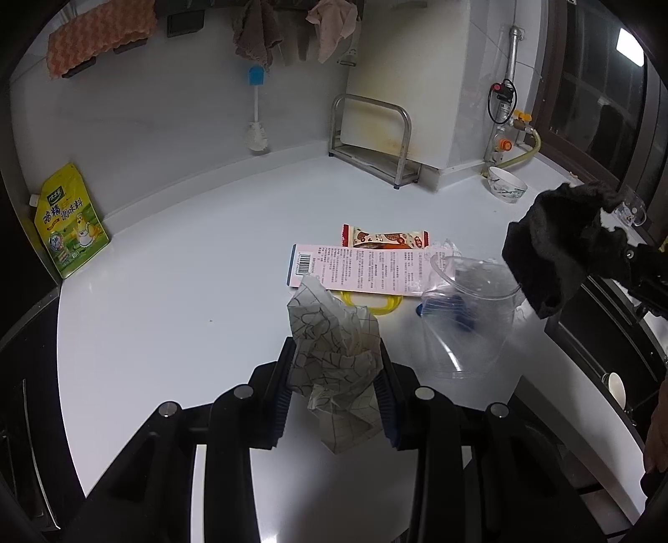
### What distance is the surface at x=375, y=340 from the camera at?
approx. 10.7 cm

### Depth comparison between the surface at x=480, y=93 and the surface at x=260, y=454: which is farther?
the surface at x=480, y=93

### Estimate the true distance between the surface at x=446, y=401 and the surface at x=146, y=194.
approx. 52.0 cm

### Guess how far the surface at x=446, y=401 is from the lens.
approx. 7.1 cm

